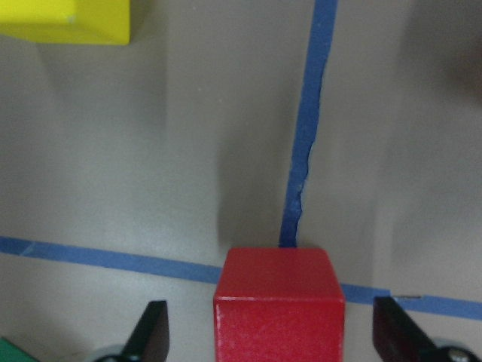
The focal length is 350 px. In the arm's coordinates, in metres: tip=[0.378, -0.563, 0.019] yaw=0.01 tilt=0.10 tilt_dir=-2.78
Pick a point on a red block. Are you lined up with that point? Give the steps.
Red block: at (280, 299)
Going straight down, the gripper lands at: (268, 307)
Gap right in the image ≈ 0.005 m
Gap up in the image ≈ 0.017 m
Image right, in the arm's axes = (cos(yaw), sin(yaw)) = (cos(0.01), sin(0.01)) = (1.000, 0.010)
Image up, in the arm's axes = (-sin(yaw), cos(yaw)) = (-0.010, 1.000)
Move = gap right × image right + gap up × image up = 0.005 × (1.000, 0.010) + 0.017 × (-0.010, 1.000) = (0.005, 0.017) m
Target = tip + move = (0.378, -0.563) + (0.005, 0.017) = (0.383, -0.546) m
Length of the move = √(0.005² + 0.017²) = 0.018 m
Lined up (within 0.02 m)? 0.018 < 0.02, so yes
